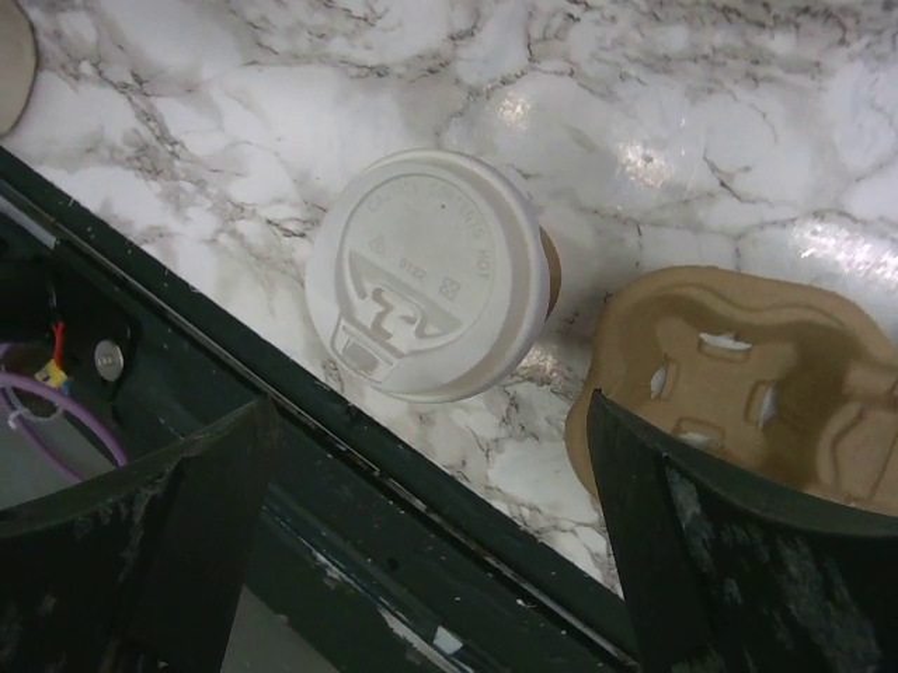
Query: Forward distance along the gripper's pointing direction, fingertips to the lid at x=428, y=269, in inches?
Result: Measured along the approach axis, the fingertips are short of the lid at x=428, y=269 by 2 inches.
